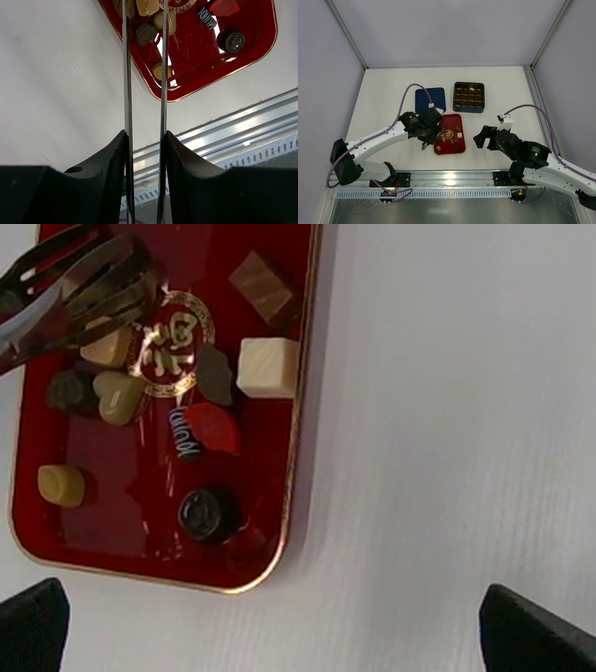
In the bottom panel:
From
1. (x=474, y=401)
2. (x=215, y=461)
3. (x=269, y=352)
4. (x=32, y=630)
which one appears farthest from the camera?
(x=215, y=461)

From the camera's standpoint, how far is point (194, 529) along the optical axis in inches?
12.70

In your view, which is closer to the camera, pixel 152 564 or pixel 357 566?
pixel 357 566

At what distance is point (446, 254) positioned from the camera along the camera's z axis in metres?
0.308

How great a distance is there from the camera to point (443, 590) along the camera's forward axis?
28.8cm

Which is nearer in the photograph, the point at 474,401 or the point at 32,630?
the point at 32,630

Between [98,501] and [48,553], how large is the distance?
39 millimetres

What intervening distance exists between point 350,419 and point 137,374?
0.122m

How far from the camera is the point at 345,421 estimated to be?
0.317 metres

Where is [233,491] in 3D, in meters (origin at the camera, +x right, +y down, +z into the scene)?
(-0.032, 0.021, 0.333)

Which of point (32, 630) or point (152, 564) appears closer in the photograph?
point (32, 630)

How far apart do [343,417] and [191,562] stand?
4.10 inches

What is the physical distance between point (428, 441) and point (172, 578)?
0.135m

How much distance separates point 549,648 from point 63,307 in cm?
27.4

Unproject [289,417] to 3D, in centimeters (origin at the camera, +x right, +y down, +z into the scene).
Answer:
(-0.4, -1.4, 32.5)

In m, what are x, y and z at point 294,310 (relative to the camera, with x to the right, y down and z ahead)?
(-0.002, -0.063, 0.325)

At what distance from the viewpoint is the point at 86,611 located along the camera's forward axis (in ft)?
1.190

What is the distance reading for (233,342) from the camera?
13.56 inches

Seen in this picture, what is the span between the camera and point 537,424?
0.283 metres

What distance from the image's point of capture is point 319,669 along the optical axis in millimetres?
305

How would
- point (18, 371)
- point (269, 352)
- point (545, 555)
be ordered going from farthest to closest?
point (18, 371)
point (269, 352)
point (545, 555)

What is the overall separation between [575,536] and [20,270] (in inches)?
10.50

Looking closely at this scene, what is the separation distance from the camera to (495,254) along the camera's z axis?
300 mm
